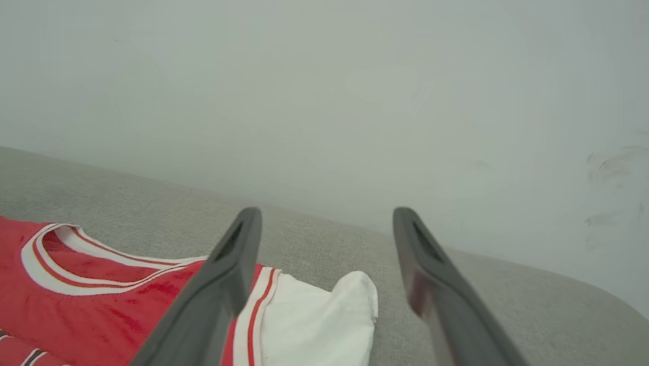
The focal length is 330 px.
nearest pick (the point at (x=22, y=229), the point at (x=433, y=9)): point at (x=22, y=229)
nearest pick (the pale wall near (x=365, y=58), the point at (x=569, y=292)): point at (x=569, y=292)
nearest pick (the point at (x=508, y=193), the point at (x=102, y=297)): point at (x=102, y=297)
